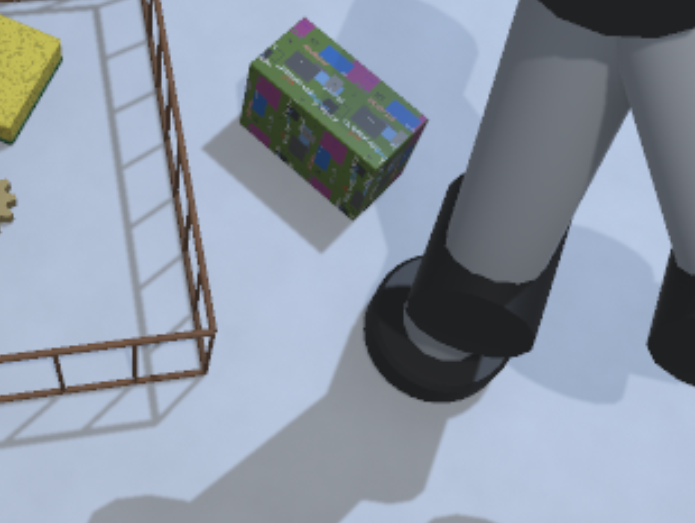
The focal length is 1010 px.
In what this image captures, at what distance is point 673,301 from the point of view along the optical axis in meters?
0.49

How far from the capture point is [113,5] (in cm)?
85.0

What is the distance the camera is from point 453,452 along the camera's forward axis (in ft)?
2.45

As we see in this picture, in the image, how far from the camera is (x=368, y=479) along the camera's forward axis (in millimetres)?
726

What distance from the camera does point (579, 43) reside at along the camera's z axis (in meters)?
0.42

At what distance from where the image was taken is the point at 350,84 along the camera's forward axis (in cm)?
75.9

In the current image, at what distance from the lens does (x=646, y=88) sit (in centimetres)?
41.9

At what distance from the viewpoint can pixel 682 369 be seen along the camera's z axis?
0.52 m
